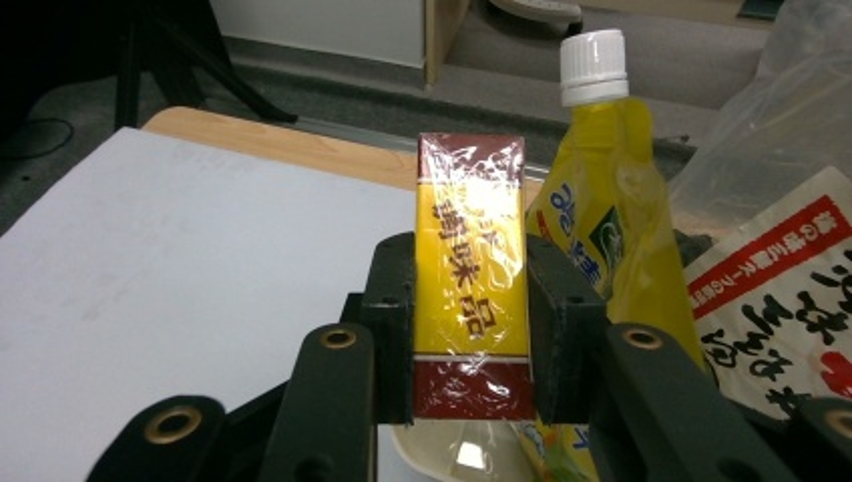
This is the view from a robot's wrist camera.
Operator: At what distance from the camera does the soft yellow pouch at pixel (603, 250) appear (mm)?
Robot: 143 mm.
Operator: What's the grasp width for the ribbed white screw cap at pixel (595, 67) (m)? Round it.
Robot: Looks like 0.02 m.
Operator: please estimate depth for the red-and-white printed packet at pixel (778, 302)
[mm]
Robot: That's 150 mm.
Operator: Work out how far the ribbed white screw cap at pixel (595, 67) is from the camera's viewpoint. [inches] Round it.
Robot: Looks like 5 in.
